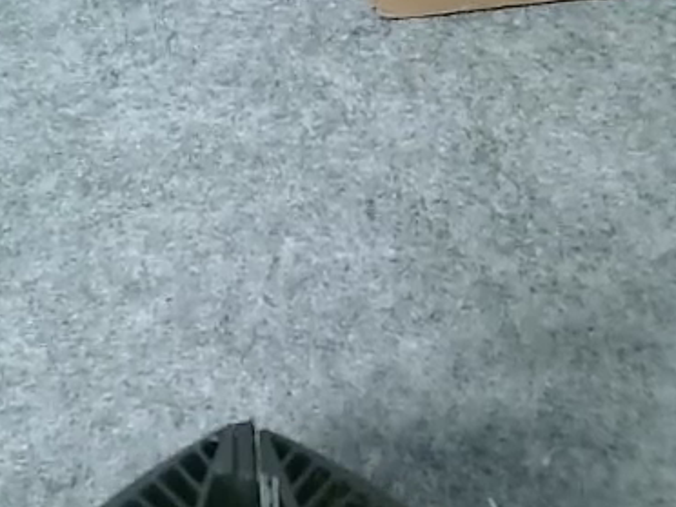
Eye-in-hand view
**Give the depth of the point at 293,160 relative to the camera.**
The depth is 21.8cm.

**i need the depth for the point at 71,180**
Approximately 21.5cm.

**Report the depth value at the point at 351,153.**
Approximately 21.9cm.

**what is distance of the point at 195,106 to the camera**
I'd estimate 22.8cm.

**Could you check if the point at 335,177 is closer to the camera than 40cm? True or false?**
true

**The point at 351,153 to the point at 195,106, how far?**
Approximately 4.6cm.

